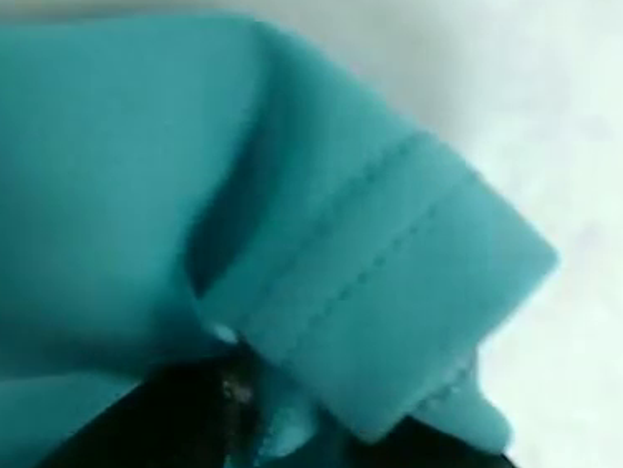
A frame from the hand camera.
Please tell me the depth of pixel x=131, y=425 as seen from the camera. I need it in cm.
Around 10.3 cm.
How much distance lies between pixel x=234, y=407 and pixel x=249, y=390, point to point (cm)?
Around 0.4 cm.
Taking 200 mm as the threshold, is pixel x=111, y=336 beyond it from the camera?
Nope.
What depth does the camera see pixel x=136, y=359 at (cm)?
Around 11.5 cm.
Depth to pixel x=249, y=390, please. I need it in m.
Around 0.115 m.
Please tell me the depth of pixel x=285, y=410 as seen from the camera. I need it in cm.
Around 11.0 cm.
